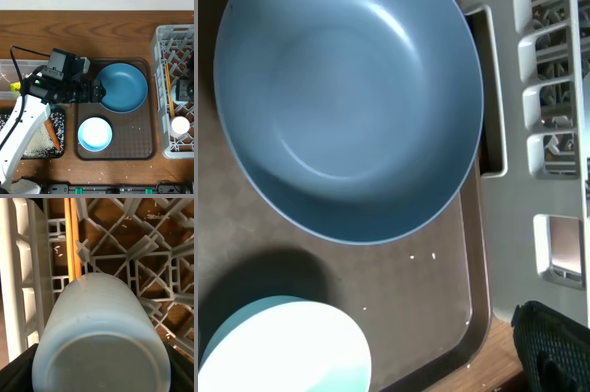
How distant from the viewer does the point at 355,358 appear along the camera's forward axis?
251 millimetres

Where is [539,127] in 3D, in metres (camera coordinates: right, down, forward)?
(0.121, -0.057, 0.312)

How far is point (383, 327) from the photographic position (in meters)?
0.31

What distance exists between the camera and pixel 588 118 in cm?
32.0

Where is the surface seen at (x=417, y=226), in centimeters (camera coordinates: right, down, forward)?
(1.6, 2.3, 26.2)

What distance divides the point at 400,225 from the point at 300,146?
93 millimetres

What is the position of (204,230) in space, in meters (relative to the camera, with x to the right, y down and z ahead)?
(-0.126, 0.023, 0.221)

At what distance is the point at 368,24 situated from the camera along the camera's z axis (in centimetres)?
27.3

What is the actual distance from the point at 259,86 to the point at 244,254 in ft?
0.38

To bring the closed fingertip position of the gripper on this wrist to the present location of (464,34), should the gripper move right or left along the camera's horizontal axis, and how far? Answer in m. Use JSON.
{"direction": "right", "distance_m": 0.064}

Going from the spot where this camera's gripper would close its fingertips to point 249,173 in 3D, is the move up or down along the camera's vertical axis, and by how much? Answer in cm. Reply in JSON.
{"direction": "up", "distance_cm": 4.7}

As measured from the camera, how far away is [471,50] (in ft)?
0.92

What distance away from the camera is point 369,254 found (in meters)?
0.30

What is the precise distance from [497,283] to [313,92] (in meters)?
0.26

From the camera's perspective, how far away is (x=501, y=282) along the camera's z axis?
1.226 ft

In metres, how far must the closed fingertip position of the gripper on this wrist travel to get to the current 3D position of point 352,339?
0.16

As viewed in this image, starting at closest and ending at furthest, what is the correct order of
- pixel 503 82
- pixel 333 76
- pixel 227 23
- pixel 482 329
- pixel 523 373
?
pixel 227 23
pixel 333 76
pixel 503 82
pixel 482 329
pixel 523 373

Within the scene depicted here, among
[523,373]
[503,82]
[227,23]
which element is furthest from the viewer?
[523,373]

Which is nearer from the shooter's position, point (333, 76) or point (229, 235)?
point (229, 235)

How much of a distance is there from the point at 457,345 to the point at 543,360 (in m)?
0.31

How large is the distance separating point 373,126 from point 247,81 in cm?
10.4

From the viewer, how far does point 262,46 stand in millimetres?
227

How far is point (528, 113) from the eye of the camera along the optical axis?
312mm

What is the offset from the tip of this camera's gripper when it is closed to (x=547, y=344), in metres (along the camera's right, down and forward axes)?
(0.046, -0.001, -0.012)

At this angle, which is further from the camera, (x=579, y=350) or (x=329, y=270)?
(x=329, y=270)

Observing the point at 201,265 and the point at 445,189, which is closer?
the point at 201,265

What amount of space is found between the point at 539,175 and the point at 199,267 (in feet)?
0.92
